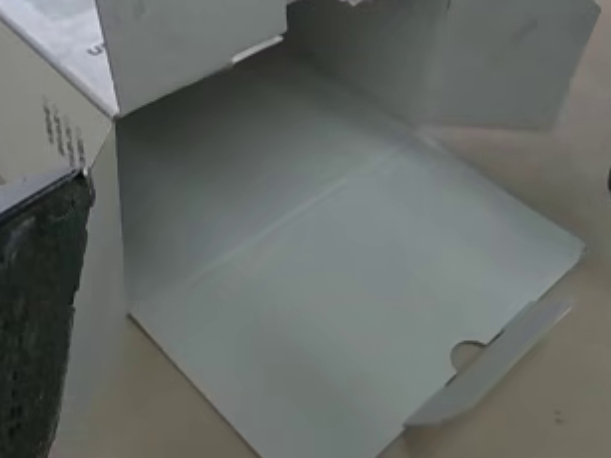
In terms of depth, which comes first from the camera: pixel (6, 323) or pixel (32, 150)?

pixel (6, 323)

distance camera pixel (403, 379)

24.6 centimeters

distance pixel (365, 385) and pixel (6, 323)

17.9 centimeters

